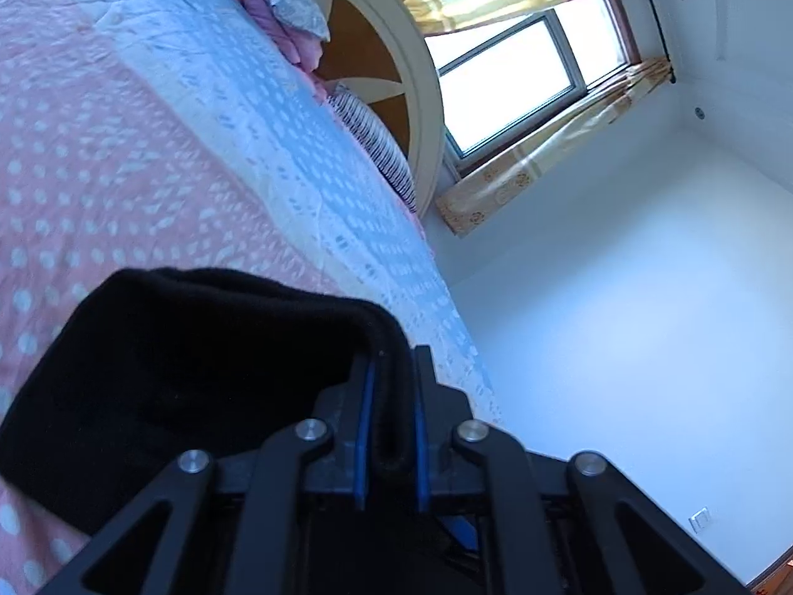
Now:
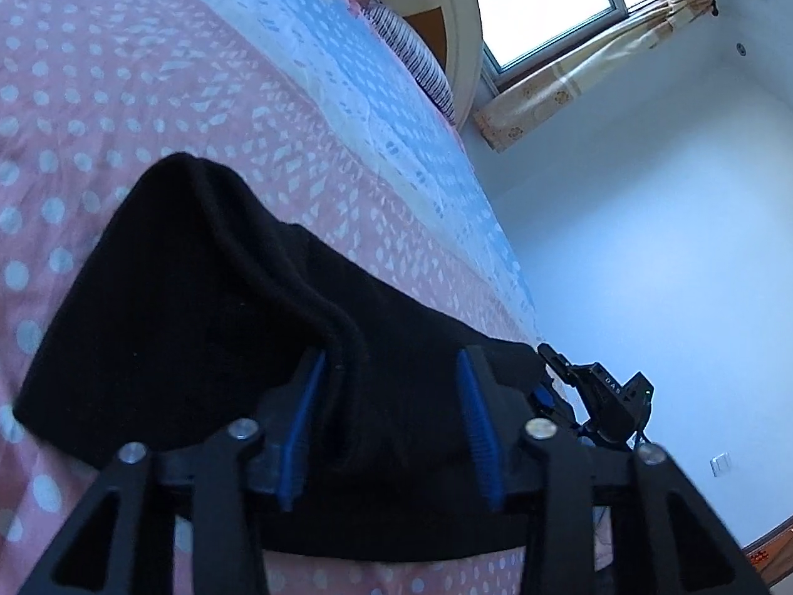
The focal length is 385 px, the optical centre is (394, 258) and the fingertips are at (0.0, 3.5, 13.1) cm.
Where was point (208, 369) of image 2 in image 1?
[138, 438]
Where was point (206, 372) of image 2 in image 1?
[136, 441]
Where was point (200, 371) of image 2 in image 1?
[132, 439]
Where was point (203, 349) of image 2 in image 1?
[135, 423]
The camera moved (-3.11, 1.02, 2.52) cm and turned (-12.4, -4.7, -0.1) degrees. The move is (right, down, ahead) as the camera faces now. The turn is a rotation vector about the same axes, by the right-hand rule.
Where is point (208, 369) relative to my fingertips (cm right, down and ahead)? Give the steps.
Match in image 1: (138, 438)
Lens distortion: too large to triangulate
Depth: about 12.3 cm
Right of the camera: about -6.7 cm
Down from the camera: about 4.0 cm
From the fingertips = (right, down, depth) - fingertips = (-6.7, 4.0, 12.3) - (0.0, 3.5, 13.1) = (-6.7, 0.5, -0.8) cm
Between the fingers? no
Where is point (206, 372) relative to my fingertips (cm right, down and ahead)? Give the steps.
Match in image 1: (136, 441)
Lens distortion: too large to triangulate
Depth: about 12.2 cm
Right of the camera: about -6.7 cm
Down from the camera: about 4.1 cm
From the fingertips = (right, down, depth) - fingertips = (-6.7, 4.1, 12.2) - (0.0, 3.5, 13.1) = (-6.7, 0.6, -0.9) cm
Between the fingers? no
